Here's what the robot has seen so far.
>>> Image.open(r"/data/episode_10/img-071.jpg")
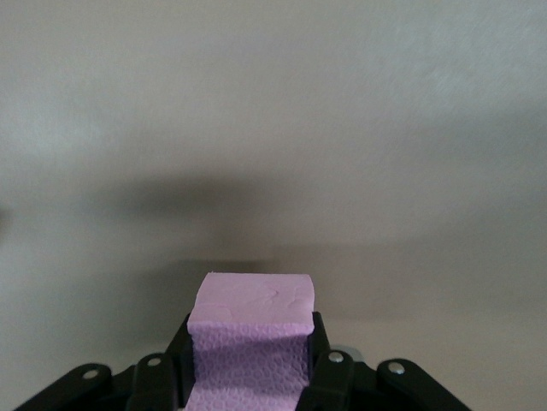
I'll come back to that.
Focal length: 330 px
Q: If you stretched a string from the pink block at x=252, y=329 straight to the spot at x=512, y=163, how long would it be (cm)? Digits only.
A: 21.1
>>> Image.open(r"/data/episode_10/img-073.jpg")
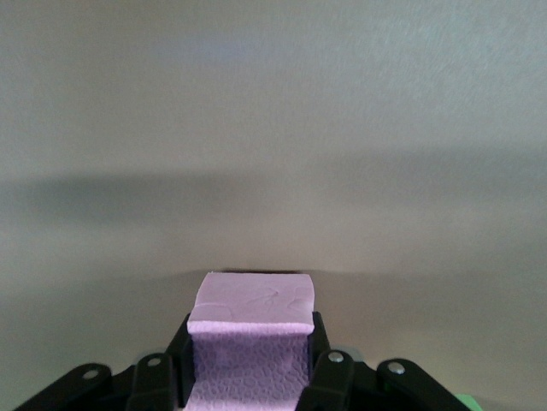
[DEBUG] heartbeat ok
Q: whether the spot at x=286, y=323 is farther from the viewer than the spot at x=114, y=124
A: No
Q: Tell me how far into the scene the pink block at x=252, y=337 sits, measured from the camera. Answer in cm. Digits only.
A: 12.8
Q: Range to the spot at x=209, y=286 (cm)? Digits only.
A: 15.6
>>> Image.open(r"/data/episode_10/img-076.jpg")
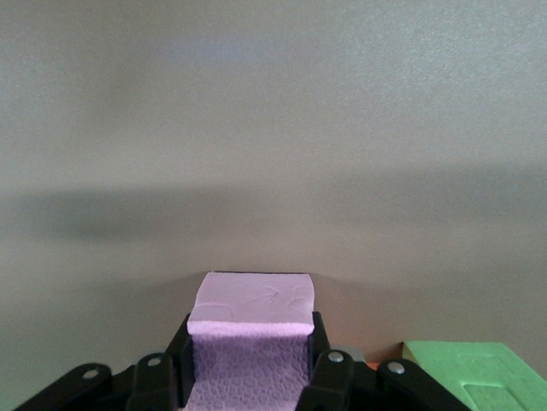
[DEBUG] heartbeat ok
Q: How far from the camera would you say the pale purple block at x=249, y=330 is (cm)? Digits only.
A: 12.7
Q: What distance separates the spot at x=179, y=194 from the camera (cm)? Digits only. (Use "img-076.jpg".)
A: 18.8
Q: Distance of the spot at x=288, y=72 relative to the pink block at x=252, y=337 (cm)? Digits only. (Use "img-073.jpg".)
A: 12.6
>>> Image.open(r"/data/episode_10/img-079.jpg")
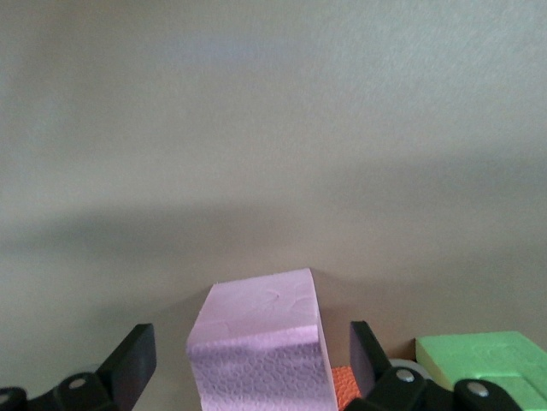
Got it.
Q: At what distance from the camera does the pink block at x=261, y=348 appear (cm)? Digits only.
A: 13.4
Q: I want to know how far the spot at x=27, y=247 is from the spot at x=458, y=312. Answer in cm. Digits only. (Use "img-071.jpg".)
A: 36.0
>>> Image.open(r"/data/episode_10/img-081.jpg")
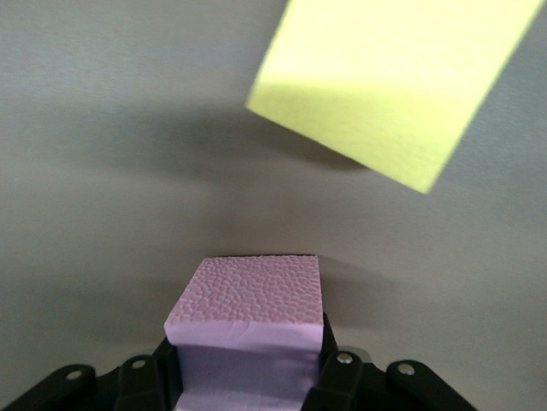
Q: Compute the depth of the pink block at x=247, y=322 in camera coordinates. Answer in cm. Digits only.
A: 12.2
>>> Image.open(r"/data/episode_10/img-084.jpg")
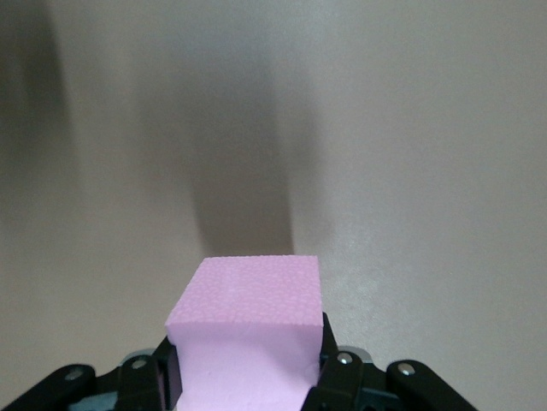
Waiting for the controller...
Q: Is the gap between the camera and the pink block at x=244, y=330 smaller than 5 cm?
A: No
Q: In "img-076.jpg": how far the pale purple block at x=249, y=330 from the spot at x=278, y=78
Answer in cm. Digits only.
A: 12.4
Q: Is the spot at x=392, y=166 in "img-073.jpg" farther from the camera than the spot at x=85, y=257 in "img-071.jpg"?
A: No
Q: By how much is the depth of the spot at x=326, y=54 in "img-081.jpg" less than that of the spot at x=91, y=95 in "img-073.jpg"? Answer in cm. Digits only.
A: 8.0
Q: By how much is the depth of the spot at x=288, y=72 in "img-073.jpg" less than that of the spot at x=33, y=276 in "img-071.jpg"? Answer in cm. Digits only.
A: 12.2
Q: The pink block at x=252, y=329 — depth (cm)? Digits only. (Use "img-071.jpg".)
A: 12.8
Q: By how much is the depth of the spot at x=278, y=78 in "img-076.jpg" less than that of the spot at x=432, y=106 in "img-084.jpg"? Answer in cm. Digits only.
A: 6.9
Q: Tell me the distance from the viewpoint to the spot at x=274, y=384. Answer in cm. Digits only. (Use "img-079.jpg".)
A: 13.6
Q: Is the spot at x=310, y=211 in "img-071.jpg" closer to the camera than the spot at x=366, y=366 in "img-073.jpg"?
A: No
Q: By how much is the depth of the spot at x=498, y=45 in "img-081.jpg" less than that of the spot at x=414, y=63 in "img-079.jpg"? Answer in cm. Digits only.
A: 8.4
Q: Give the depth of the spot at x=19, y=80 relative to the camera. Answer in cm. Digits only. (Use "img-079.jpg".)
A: 18.4
